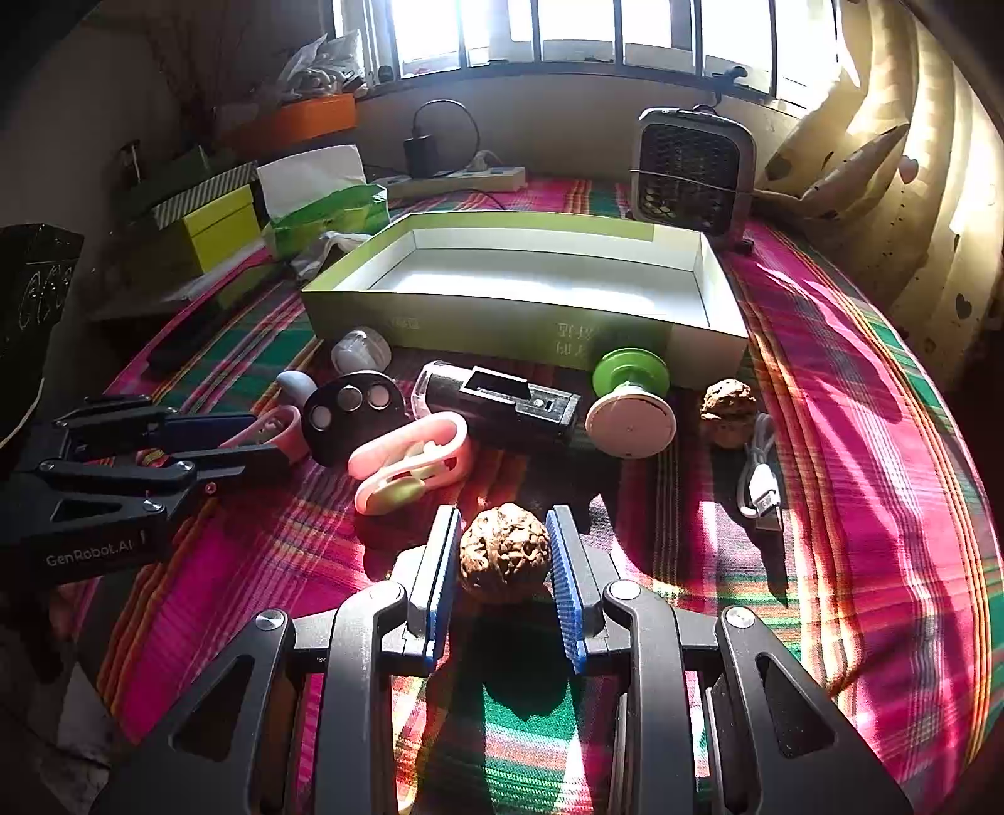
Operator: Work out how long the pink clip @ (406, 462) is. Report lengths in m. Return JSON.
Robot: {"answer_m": 0.04}
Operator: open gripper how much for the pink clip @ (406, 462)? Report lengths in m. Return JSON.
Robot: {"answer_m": 0.03}
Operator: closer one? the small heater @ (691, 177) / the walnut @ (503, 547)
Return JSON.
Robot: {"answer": "walnut"}
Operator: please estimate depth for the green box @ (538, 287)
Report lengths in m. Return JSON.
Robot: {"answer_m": 0.24}
